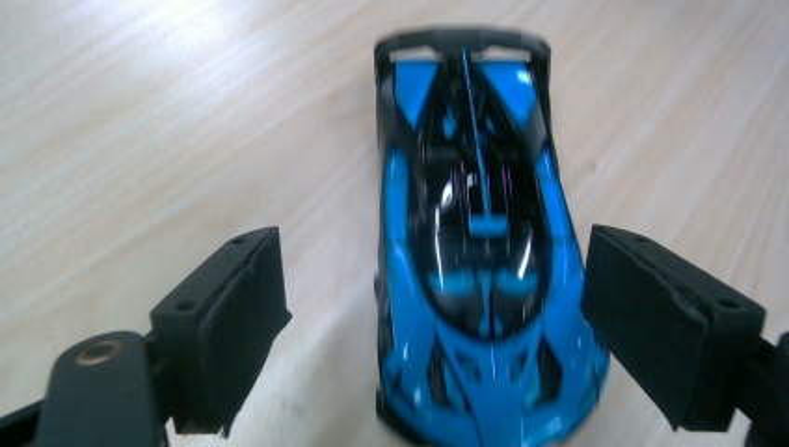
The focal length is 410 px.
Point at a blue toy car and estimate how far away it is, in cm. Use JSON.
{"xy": [494, 358], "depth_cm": 11.7}
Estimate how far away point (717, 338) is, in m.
0.060
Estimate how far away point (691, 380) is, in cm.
6.3
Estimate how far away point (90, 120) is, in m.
0.178
